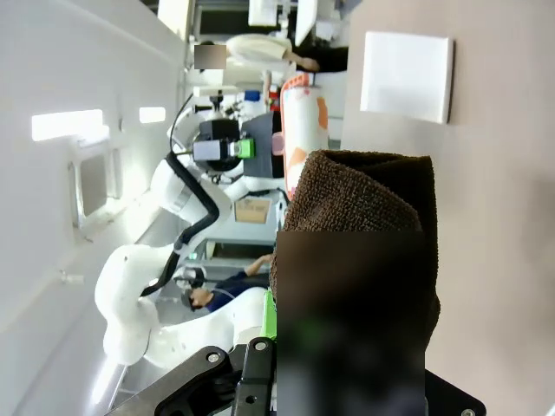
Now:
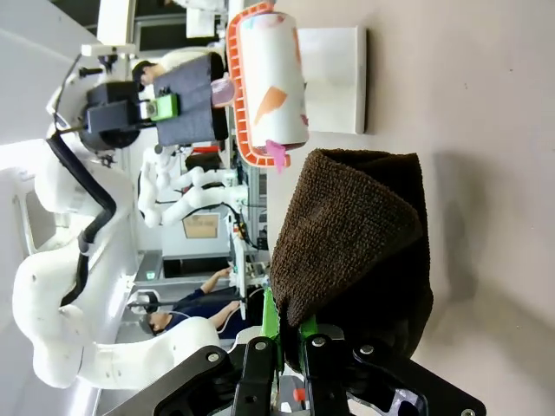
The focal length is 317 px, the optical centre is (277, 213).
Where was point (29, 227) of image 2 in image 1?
[81, 194]
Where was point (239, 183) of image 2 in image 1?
hidden
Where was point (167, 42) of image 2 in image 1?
[228, 28]
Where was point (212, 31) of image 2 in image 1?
[274, 21]
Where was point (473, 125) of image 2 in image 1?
[532, 121]
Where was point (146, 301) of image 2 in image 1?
[193, 276]
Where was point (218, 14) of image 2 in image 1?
[280, 4]
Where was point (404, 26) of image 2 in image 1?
[485, 43]
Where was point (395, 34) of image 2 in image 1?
[477, 48]
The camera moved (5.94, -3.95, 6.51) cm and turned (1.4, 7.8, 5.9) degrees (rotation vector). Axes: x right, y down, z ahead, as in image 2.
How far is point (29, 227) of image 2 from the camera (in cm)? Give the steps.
Same point in image 1: (81, 194)
Lens distortion: too large to triangulate
Depth by eye ≈ 208.3 cm
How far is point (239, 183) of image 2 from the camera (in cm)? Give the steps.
Same point in image 1: hidden, so can't triangulate
Depth by eye ≈ 231.9 cm
